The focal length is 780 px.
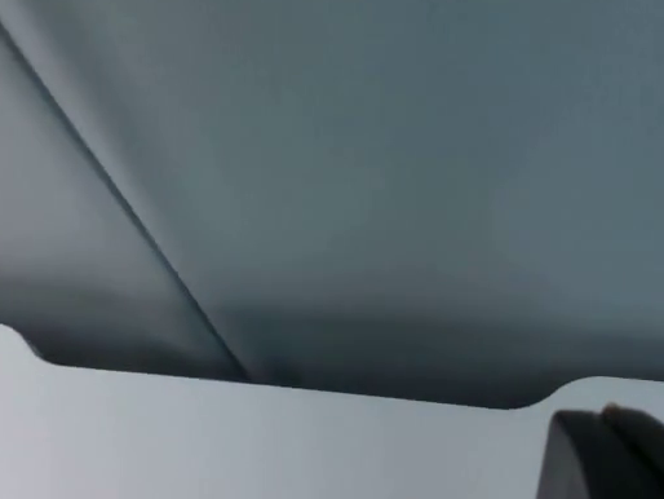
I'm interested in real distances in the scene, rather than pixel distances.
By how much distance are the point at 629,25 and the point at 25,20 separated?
0.252 meters

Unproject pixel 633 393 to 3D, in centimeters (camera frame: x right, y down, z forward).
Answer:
(19.4, 9.3, 52.1)

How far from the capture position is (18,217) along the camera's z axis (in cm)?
50.7

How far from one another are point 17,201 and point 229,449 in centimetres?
21.5

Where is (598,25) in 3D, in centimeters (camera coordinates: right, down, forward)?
(10.2, -8.6, 31.0)

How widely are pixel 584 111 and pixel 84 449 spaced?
40.0cm

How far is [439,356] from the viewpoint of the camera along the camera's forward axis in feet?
1.887

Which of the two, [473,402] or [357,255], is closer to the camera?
[357,255]

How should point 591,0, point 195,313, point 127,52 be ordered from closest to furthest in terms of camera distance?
point 591,0 → point 127,52 → point 195,313

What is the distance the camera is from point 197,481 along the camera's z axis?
1.730 feet

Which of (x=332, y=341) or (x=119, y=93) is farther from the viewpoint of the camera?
(x=332, y=341)

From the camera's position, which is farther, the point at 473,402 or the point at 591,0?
the point at 473,402

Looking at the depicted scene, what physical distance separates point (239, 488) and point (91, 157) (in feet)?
0.783

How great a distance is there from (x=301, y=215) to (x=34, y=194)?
6.68 inches

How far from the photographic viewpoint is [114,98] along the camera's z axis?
1.261 feet

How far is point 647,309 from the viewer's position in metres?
0.482

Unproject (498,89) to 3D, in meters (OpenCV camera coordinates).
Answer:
(0.071, -0.069, 0.345)

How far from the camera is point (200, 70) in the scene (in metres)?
0.357

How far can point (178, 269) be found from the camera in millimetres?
525

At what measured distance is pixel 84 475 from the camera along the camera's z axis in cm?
53.9

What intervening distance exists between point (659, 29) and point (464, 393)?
373mm

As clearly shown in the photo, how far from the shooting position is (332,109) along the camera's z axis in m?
0.368

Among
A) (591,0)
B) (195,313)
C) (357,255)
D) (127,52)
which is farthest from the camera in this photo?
(195,313)
